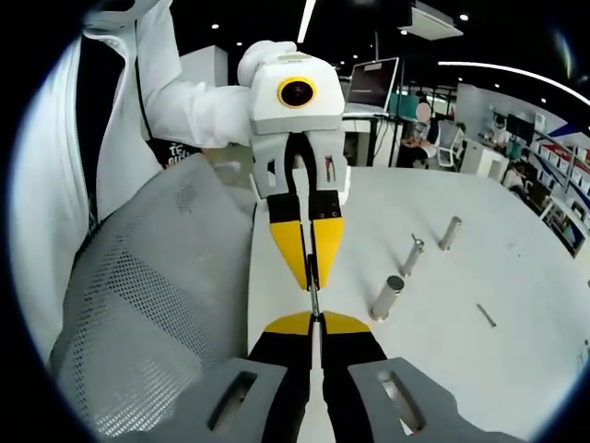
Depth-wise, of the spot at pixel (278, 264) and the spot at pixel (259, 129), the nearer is the spot at pixel (259, 129).
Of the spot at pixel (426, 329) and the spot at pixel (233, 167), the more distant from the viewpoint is the spot at pixel (233, 167).
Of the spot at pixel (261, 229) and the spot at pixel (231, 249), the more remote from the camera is the spot at pixel (261, 229).
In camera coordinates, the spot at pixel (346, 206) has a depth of 405 millimetres.
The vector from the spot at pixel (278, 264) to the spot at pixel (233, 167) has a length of 923 millimetres.
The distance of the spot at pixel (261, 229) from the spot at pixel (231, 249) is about 75 millimetres.
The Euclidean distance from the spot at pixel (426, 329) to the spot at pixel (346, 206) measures 285 millimetres.
